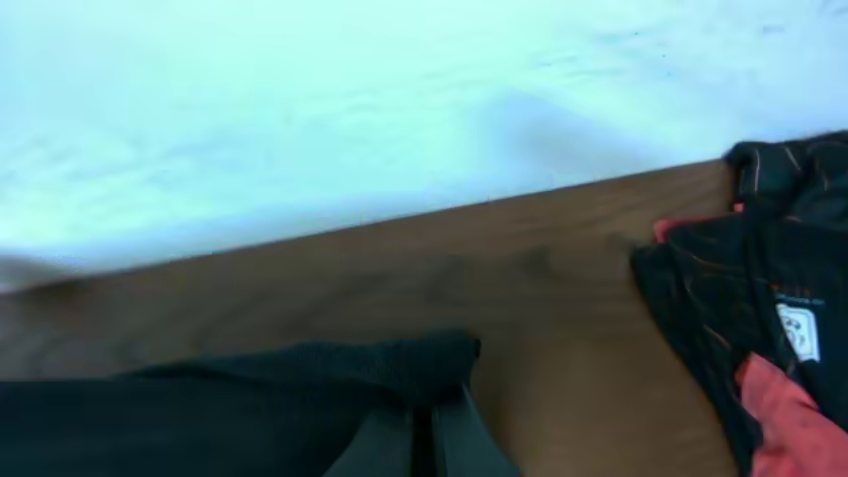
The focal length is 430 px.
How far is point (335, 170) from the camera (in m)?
0.387
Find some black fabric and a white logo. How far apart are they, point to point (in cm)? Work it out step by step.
Black fabric: pixel (737, 264), depth ≈ 30.8 cm
White logo: pixel (796, 317), depth ≈ 27.8 cm
Offset in the image plane ≈ 3.7 cm
Depth offset = 30.8 − 27.8 = 3.0 cm
Distance = √(offset in the image plane² + depth offset²) = √(3.7² + 3.0²) = 4.8 cm
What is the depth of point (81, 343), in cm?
46.0
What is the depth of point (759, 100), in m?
0.348
